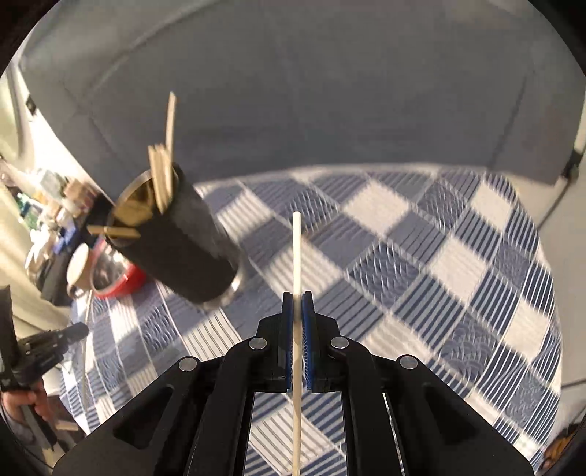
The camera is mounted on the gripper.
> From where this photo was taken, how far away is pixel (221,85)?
24.7 cm.
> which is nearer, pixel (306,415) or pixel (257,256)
Pixel (306,415).
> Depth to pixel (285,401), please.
20.4 cm.
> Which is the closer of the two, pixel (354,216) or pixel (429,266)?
Pixel (429,266).
